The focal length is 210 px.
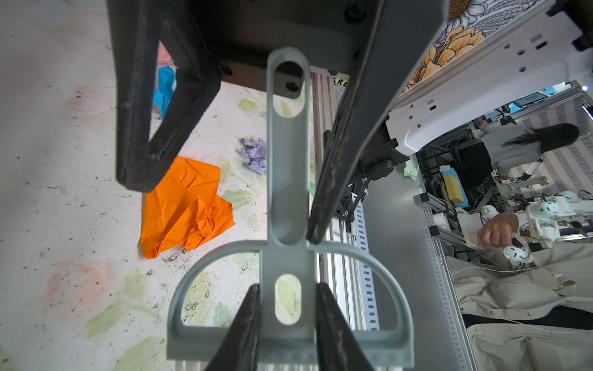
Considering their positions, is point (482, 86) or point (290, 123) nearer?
point (290, 123)

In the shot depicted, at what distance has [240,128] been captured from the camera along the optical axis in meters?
0.342

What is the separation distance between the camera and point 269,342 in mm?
91

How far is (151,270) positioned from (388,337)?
0.217 m

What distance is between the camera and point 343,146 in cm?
6.8

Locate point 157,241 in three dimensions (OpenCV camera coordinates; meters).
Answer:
(-0.135, 0.060, 0.213)

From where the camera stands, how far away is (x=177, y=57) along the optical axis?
0.317ft

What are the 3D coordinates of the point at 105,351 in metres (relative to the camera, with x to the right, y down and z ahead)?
(-0.152, 0.134, 0.173)

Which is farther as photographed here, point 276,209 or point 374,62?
point 276,209

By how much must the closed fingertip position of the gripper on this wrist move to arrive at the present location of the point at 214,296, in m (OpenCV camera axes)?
(-0.083, 0.074, 0.142)

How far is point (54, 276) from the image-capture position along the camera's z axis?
16.9 centimetres

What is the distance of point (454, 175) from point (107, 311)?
5.408 feet

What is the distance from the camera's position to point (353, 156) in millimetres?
69

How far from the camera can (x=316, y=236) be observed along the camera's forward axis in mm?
82

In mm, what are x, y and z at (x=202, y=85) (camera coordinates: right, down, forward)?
(-47, -47, 112)

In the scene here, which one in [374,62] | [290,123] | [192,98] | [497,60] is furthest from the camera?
[497,60]

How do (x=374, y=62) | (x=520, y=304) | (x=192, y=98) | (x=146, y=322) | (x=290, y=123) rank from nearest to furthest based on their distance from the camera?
1. (x=374, y=62)
2. (x=290, y=123)
3. (x=192, y=98)
4. (x=146, y=322)
5. (x=520, y=304)

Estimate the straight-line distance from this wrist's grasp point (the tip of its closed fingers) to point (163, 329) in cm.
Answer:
18.0

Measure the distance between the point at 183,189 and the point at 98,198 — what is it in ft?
0.244

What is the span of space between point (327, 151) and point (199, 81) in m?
0.080

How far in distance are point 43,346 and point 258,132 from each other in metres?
0.311

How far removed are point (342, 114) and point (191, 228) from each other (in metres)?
0.211

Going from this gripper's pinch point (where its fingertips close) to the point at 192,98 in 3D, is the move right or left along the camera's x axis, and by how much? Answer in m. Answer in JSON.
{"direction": "left", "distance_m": 0.050}

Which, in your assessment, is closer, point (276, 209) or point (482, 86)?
point (276, 209)

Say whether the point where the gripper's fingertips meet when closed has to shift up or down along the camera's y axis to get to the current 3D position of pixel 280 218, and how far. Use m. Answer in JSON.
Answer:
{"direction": "up", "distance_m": 0.035}

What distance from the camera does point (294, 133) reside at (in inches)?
3.49

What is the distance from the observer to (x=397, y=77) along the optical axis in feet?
0.202
